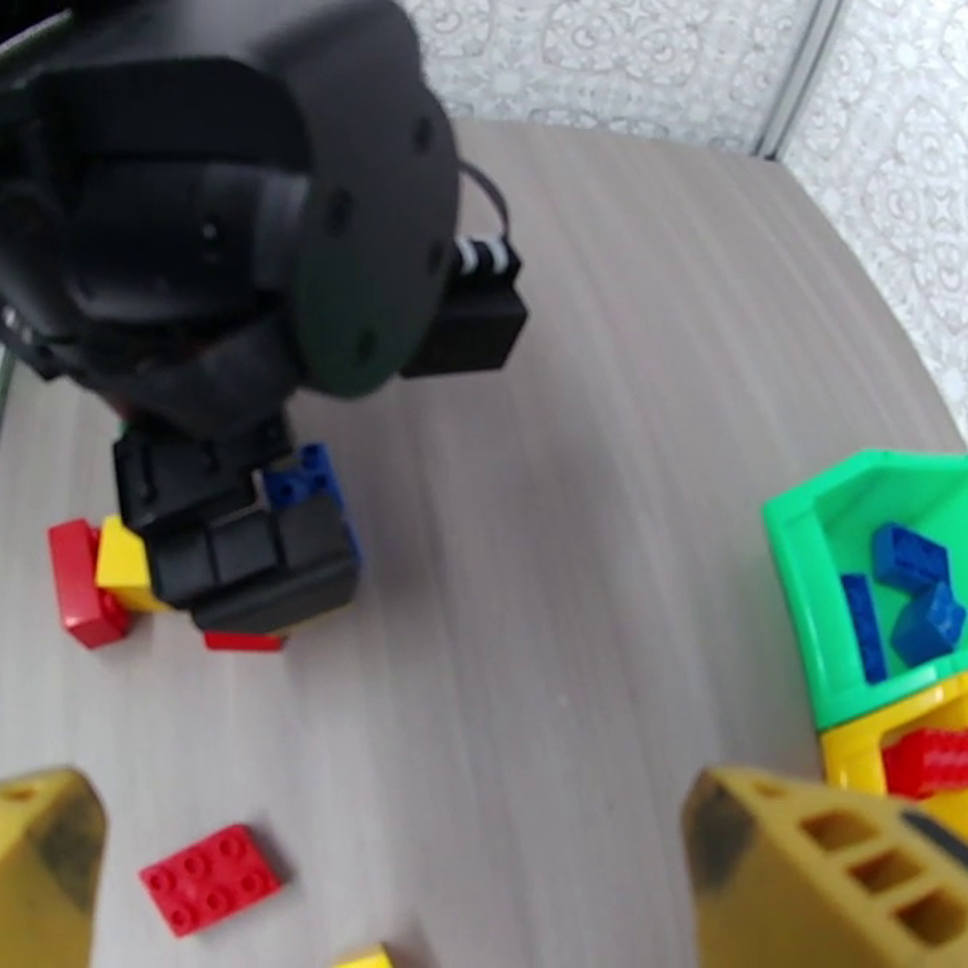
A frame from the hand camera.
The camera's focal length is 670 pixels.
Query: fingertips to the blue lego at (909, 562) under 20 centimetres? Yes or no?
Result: No
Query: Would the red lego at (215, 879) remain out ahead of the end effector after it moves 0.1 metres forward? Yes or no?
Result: No
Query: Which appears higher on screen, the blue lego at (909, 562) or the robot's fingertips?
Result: The blue lego at (909, 562)
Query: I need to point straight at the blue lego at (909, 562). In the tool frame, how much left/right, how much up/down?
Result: 30.2 centimetres right; 9.2 centimetres down
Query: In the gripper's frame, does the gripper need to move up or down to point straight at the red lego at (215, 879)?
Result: Down
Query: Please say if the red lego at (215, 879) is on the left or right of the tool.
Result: Left
